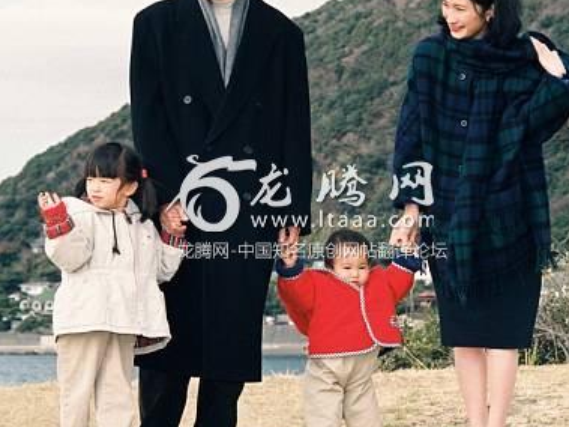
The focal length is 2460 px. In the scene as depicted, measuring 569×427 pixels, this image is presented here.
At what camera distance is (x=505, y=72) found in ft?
31.7

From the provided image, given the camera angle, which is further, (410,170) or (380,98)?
(380,98)

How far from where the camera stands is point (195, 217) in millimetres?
9496

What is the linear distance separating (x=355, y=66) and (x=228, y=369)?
51756 mm

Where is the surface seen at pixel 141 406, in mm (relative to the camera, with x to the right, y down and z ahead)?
(-566, 766, 9773)

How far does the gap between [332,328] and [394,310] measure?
36 cm

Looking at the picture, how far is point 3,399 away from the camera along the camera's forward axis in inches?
692

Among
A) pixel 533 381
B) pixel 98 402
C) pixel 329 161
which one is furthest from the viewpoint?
pixel 329 161

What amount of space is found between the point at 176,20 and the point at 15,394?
8704mm

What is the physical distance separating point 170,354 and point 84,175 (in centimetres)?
84

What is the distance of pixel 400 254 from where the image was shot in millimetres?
9902

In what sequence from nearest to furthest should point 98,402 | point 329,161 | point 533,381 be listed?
point 98,402
point 533,381
point 329,161

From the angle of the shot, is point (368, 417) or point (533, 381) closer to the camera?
point (368, 417)

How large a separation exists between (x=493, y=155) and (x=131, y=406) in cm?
172

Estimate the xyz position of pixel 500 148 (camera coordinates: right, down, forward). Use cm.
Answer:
(84, -25, 957)

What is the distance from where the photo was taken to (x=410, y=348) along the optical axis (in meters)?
21.0

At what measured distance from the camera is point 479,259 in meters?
9.64

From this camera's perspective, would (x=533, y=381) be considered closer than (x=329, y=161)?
Yes

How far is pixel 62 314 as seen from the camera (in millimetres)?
8970

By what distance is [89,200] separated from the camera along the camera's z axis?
9231 millimetres

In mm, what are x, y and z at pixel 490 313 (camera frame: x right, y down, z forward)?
(812, 394, 9710)

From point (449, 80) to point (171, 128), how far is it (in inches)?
44.0

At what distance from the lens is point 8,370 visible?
113ft
